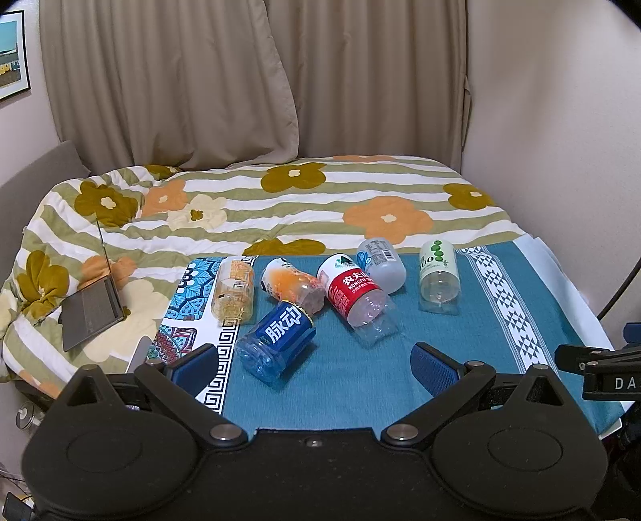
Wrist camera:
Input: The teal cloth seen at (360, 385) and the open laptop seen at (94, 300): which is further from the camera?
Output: open laptop
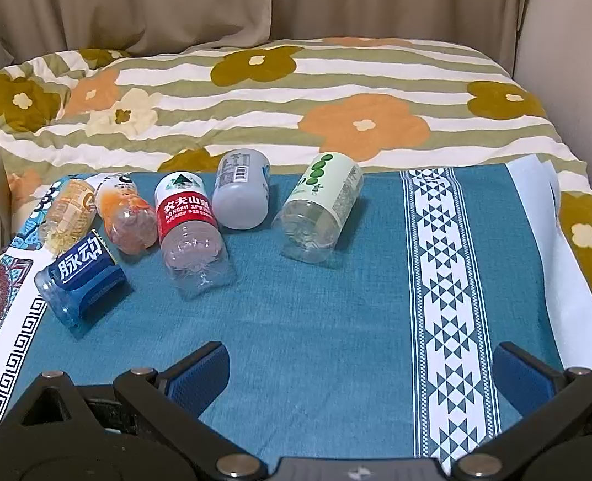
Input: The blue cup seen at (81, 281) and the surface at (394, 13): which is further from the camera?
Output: surface at (394, 13)
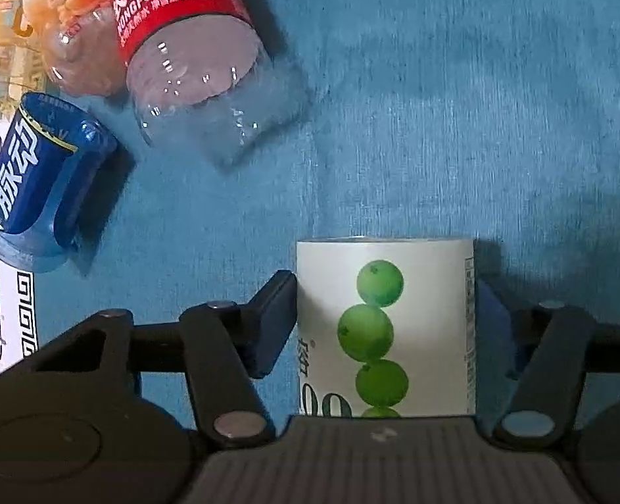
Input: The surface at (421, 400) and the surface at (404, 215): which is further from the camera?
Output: surface at (404, 215)
